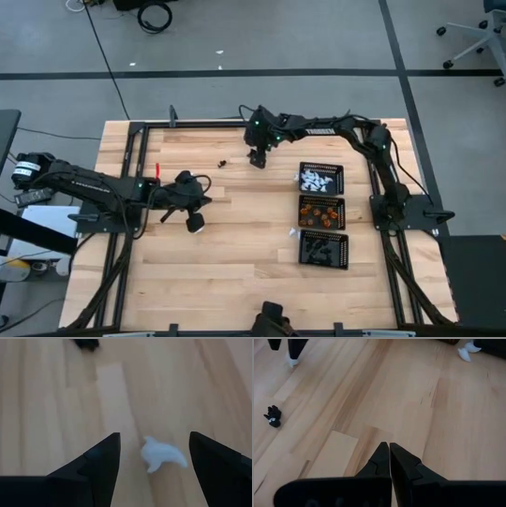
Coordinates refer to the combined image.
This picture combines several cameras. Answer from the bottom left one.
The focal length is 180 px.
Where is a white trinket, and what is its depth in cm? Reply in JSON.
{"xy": [162, 456], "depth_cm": 12.7}
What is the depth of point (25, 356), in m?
0.16
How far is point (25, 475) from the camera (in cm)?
13.6
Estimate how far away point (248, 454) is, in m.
0.13
